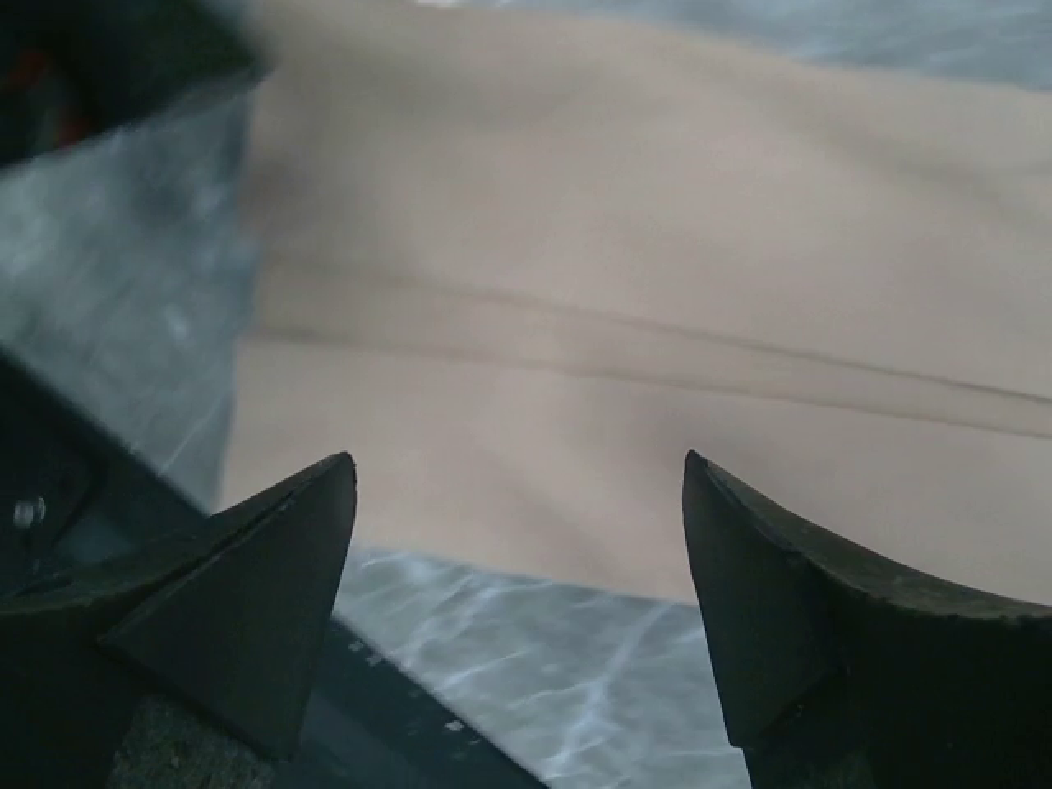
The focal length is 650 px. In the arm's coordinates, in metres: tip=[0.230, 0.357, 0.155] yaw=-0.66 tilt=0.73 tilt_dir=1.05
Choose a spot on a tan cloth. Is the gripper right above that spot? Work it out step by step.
Tan cloth: pixel (579, 250)
Where the gripper would land: (569, 384)
Error right in the picture ~ 0.004 m
Error up in the picture ~ 0.057 m
Picture right, in the arm's axes = (cos(yaw), sin(yaw)) = (cos(-0.66), sin(-0.66)) = (0.790, -0.613)
Picture up, in the arm's axes = (-sin(yaw), cos(yaw)) = (0.613, 0.790)
Move = error right * picture right + error up * picture up = 0.004 * (0.790, -0.613) + 0.057 * (0.613, 0.790) = (0.038, 0.043) m
Target = tip + move = (0.230, 0.357) + (0.038, 0.043) = (0.268, 0.400) m
Length of the move = sqrt(0.038**2 + 0.043**2) = 0.057 m
Lined up (within 0.02 m)? 0.057 >= 0.02, so no
